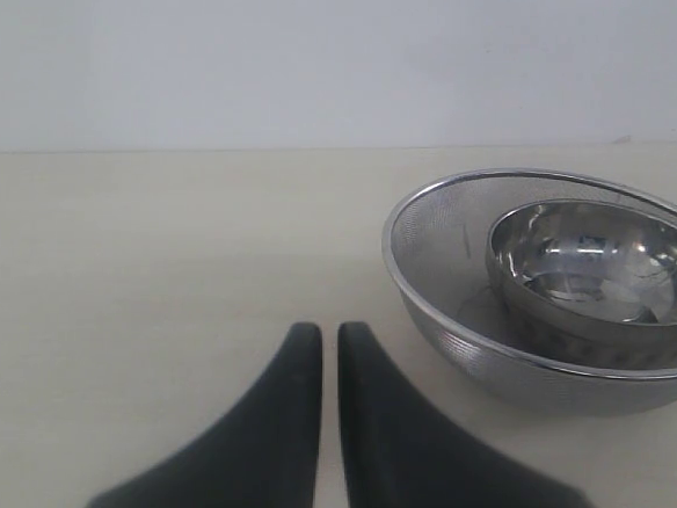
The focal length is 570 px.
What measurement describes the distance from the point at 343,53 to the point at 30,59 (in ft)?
1.09

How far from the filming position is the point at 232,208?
54.8cm

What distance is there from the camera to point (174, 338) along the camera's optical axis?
0.40 m

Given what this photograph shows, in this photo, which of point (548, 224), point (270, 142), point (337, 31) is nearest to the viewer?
point (548, 224)

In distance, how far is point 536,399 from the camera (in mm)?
298

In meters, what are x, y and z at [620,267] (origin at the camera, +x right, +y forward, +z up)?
(0.188, 0.387, -0.009)

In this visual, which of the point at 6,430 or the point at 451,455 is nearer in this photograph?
the point at 451,455

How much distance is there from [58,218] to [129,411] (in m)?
0.26

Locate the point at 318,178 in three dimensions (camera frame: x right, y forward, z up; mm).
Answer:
(-22, 604, 81)

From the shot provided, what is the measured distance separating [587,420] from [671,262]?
116 millimetres

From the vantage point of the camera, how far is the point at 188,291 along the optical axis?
0.44 metres

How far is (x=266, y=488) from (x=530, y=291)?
0.962ft

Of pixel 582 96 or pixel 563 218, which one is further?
pixel 582 96

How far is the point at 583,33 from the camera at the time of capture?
607 mm

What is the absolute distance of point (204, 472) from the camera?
6.2 centimetres

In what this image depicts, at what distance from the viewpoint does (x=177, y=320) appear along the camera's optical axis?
411 millimetres

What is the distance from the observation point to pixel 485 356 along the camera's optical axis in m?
0.29
